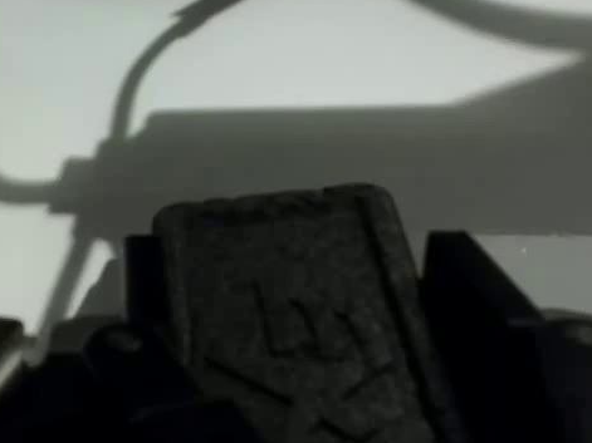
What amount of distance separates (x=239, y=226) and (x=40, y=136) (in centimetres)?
14.4

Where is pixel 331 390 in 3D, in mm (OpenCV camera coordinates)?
(5, 25, 142)

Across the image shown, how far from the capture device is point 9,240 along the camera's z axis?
0.243 m

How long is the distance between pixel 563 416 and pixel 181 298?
0.211ft

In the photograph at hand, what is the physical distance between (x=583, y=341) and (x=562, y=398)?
2.1 centimetres

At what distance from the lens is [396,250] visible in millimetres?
163

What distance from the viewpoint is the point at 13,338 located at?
11.5 centimetres

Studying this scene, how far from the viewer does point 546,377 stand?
0.122 meters

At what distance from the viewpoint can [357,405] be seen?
0.462 ft

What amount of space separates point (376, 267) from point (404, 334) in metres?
0.015

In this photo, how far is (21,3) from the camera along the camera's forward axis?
378 millimetres

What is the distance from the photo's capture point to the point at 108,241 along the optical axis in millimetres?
240

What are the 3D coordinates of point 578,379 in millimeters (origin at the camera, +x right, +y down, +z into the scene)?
(33, 19, 118)

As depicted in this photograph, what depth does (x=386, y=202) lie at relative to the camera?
0.173 metres

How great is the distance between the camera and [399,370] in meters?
0.147

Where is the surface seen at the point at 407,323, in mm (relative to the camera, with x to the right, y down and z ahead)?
(17, 16, 152)
